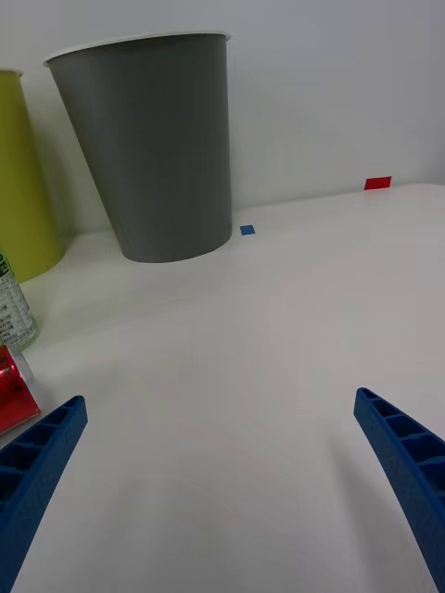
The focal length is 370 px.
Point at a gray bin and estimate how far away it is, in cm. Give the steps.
Pixel: (155, 134)
Edges: (135, 38), (153, 261)
Apparent size = sqrt((153 - 135)^2 + (261 - 38)^2) = 224 px
Physical size ≈ 23.0 cm
Depth = focal length * physical size / apparent size = 370 * 23.0 / 224 = 38.0 cm
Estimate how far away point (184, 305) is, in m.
0.36
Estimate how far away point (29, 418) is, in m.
0.23
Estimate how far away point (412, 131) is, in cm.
58.3
